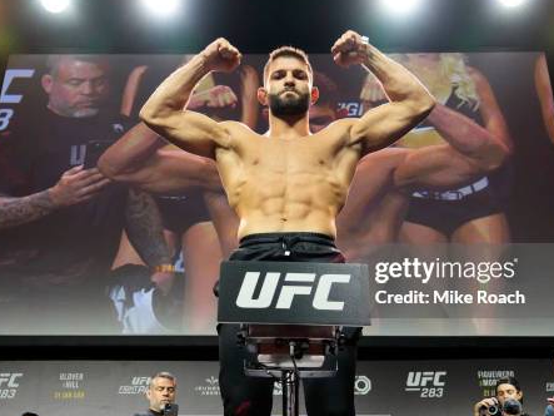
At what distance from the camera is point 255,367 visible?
225 centimetres

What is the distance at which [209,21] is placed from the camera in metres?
7.78

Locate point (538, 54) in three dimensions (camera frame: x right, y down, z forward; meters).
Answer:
(2.76, -1.62, 7.12)

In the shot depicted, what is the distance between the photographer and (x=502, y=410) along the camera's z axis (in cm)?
428

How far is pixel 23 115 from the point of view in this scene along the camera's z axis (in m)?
7.10

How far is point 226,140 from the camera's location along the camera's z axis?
118 inches

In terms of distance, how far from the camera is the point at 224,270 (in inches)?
82.0

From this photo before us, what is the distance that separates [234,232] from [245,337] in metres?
4.34

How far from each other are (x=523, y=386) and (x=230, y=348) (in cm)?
494

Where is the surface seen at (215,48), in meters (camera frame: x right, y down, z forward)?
(-0.27, -0.71, 3.03)

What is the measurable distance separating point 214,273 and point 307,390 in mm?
3909

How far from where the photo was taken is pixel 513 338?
612 centimetres

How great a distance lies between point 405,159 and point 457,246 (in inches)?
39.5

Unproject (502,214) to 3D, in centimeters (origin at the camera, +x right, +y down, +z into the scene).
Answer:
(214, 7, 643)

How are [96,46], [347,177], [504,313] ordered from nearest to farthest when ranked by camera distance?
[347,177] < [504,313] < [96,46]

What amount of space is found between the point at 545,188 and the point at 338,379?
478 centimetres

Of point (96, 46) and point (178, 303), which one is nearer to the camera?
point (178, 303)

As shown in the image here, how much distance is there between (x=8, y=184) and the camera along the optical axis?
6.79 metres

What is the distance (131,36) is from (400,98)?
558cm

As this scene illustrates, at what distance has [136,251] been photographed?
6.45 metres

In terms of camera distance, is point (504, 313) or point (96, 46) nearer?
point (504, 313)

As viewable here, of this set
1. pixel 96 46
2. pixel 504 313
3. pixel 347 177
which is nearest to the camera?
pixel 347 177

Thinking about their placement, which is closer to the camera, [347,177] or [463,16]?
[347,177]
